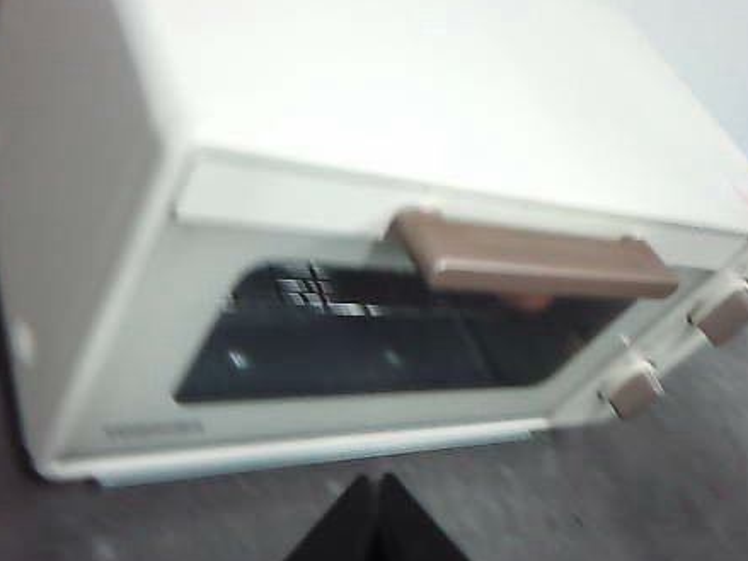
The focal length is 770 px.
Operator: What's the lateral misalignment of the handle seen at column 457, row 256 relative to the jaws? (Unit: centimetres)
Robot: 2.5 centimetres right
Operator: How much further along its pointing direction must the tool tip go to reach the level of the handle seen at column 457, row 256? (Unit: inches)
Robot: About 5.2 inches
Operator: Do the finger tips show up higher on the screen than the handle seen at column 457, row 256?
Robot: No
